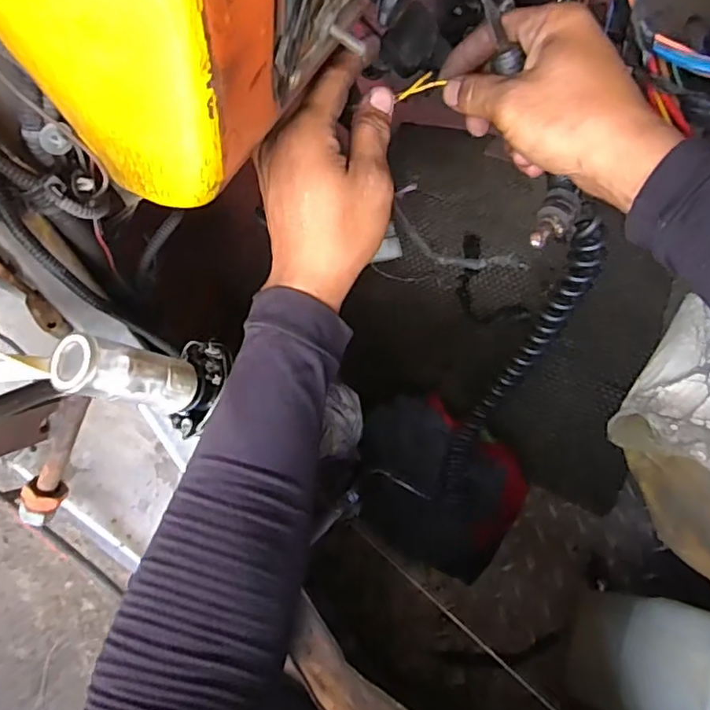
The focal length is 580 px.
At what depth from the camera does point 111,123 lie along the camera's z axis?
0.794 ft

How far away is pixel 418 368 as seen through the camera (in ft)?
2.094

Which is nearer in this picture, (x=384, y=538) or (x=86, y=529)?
(x=384, y=538)

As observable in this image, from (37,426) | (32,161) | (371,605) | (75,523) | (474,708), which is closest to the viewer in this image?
(32,161)

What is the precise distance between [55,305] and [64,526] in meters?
0.414

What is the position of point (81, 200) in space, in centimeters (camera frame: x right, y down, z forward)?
(-14.6, -8.2, 30.2)

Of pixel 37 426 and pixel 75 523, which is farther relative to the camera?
pixel 75 523

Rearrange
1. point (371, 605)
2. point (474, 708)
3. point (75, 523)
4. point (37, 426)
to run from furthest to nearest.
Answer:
point (75, 523)
point (371, 605)
point (474, 708)
point (37, 426)

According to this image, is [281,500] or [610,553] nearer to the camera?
[281,500]

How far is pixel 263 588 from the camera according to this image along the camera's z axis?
29.6 centimetres

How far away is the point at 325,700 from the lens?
348 millimetres

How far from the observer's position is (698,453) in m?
0.289

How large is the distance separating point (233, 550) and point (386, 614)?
1.081 ft

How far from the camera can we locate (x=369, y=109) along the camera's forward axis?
1.113 ft

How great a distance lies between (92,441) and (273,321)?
489mm

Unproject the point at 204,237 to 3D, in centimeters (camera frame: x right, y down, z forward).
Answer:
(-16.2, -12.7, 61.4)

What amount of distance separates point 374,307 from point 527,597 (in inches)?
13.05

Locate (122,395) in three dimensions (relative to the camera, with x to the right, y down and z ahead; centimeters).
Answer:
(-12.7, 2.2, 31.7)

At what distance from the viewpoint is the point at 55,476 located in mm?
473

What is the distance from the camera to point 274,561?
0.994ft

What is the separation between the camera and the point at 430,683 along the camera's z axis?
54.2 cm

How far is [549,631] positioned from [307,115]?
494 mm

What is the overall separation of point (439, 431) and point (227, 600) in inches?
13.73
